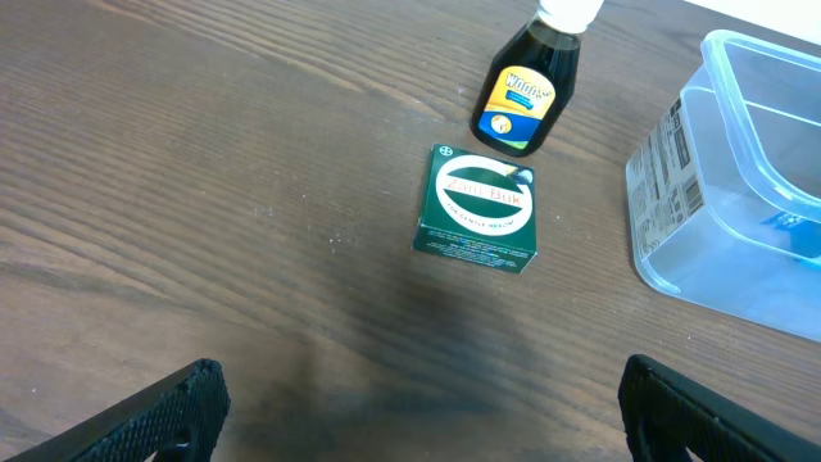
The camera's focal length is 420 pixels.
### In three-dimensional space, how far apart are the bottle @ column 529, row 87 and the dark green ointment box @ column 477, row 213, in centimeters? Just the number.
8.7

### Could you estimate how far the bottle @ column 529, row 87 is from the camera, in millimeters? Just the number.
249

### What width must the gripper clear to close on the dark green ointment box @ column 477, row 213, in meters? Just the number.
0.063

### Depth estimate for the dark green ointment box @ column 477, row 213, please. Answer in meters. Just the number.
0.225

